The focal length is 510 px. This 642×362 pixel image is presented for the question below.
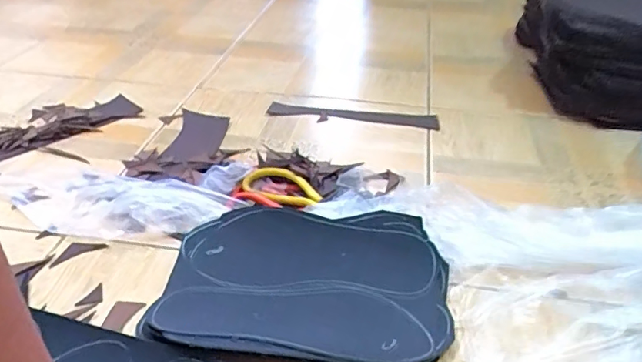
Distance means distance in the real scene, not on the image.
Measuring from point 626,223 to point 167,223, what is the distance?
1.580 ft

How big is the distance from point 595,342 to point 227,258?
353 mm

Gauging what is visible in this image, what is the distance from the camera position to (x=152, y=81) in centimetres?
90.6

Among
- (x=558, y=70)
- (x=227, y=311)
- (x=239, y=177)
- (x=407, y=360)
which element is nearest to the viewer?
(x=407, y=360)

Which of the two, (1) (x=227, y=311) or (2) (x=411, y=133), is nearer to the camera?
(1) (x=227, y=311)

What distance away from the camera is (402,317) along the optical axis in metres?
0.463

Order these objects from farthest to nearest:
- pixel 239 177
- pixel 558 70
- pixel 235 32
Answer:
1. pixel 235 32
2. pixel 558 70
3. pixel 239 177

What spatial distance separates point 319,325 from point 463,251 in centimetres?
17.3

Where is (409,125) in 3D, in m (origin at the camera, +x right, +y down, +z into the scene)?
(0.135, -0.084, 0.783)

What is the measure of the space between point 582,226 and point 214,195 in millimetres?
392

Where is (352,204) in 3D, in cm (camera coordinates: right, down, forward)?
(3.4, 2.6, 56.1)

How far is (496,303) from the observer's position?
482mm

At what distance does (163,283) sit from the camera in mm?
511

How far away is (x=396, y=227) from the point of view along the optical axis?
539 millimetres

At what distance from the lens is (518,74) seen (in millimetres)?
979

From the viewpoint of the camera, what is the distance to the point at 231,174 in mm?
616

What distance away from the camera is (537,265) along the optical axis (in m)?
0.518

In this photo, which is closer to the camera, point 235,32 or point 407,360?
point 407,360

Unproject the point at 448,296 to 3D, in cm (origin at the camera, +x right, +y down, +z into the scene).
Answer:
(12.2, 11.1, 49.0)

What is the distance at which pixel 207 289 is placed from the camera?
493 mm

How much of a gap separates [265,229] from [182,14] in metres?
0.869

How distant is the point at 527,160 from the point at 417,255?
278 mm
